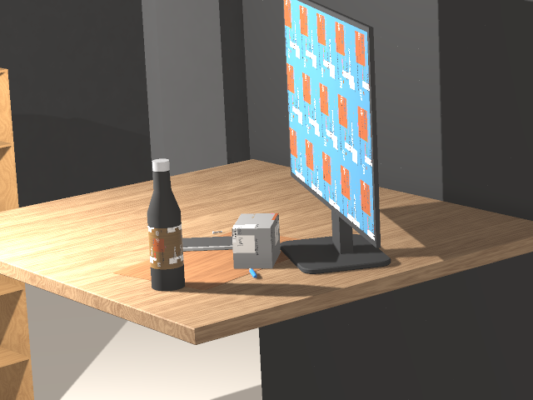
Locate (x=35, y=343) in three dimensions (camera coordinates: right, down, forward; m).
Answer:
(-0.667, 0.415, 5.291)

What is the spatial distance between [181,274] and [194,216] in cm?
54.1

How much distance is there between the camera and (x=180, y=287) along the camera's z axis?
3269 millimetres

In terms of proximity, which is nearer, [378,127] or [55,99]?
[378,127]

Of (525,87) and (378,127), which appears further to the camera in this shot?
(378,127)

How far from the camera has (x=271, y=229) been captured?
3360mm

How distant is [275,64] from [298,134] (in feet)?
2.039

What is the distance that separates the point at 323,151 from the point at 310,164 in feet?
0.386

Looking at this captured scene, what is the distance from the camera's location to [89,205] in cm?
394.2

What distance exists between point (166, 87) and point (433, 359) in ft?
5.449

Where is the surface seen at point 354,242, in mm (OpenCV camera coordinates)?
(167, 82, 3486)

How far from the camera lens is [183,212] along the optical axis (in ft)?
12.604

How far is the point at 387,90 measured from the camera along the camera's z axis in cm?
390.4

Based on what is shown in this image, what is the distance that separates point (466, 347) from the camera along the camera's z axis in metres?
3.851

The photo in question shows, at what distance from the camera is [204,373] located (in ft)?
16.260

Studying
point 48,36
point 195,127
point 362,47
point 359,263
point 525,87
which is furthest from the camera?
point 48,36

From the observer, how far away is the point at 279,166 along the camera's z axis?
166.85 inches
